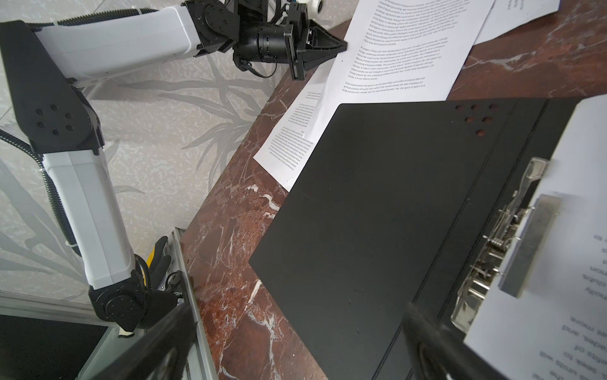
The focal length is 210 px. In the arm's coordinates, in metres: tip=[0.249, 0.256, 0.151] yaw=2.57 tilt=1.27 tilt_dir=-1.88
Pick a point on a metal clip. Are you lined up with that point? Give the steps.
Metal clip: at (503, 236)
Where the gripper would land if lowered vertically: (401, 346)
Offset right in the picture ≈ 0.098 m
Offset up in the picture ≈ 0.058 m
Picture right, in the arm's axes = (cos(yaw), sin(yaw)) = (cos(2.57), sin(2.57)) = (-0.841, 0.541)
Picture up, in the arm's axes = (-sin(yaw), cos(yaw)) = (-0.541, -0.841)
Move = offset right · picture right + offset up · picture up = 0.098 · (-0.841, 0.541) + 0.058 · (-0.541, -0.841) = (-0.114, 0.004) m
Goal = tip + move = (0.249, 0.256) + (-0.114, 0.004) = (0.135, 0.260) m
Distance to move = √((-0.114)² + 0.004²) = 0.114 m
Lined up (within 0.02 m)? 0.114 ≥ 0.02, so no
